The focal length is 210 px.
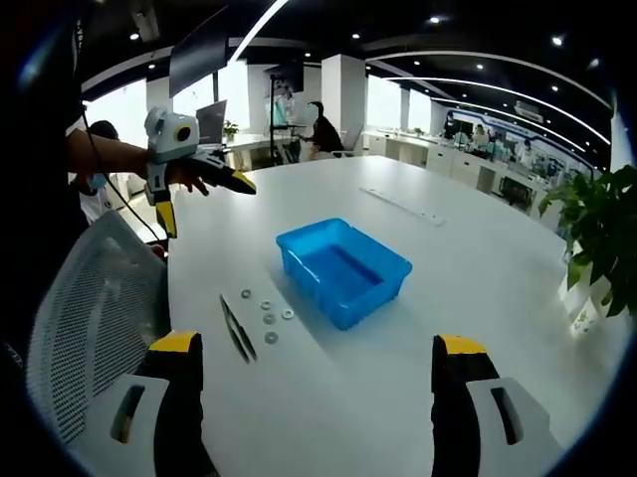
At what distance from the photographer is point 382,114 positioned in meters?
4.262

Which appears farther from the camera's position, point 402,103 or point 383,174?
point 402,103

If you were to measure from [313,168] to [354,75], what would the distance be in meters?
4.173

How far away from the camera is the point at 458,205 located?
597 millimetres

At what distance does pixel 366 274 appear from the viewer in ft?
1.039

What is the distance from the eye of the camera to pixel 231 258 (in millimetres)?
350

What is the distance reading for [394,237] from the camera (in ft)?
1.370

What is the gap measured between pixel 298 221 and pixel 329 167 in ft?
1.777

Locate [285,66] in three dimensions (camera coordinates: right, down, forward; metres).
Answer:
(-0.339, -1.680, 1.453)

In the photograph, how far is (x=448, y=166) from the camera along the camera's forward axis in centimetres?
215.2

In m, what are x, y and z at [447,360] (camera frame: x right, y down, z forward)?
(0.055, 0.051, 0.069)

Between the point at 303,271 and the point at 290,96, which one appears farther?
the point at 290,96

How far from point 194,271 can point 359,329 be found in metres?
0.283

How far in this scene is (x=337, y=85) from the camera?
134.96 inches

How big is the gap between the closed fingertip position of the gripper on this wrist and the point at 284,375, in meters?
0.106

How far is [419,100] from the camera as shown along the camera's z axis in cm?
443.0

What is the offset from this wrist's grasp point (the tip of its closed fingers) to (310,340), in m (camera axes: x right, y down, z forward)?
(-0.017, 0.051, 0.100)

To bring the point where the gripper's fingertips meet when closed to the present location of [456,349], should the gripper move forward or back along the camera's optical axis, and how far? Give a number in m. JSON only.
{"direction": "back", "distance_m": 0.051}

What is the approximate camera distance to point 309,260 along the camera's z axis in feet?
1.131

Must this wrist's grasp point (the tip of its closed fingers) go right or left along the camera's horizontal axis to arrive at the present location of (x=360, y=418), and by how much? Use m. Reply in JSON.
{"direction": "right", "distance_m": 0.034}

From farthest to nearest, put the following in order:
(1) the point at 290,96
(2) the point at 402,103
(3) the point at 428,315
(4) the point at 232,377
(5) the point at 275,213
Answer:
1. (2) the point at 402,103
2. (1) the point at 290,96
3. (5) the point at 275,213
4. (3) the point at 428,315
5. (4) the point at 232,377

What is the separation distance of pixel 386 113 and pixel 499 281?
209.08 inches

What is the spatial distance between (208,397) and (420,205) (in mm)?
649

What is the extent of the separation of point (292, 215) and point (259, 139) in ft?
7.813

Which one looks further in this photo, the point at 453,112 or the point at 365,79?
the point at 453,112

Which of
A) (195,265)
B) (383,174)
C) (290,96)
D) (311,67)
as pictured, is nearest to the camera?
(195,265)

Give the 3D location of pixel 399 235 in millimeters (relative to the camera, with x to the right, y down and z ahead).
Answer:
(167, -17, 426)
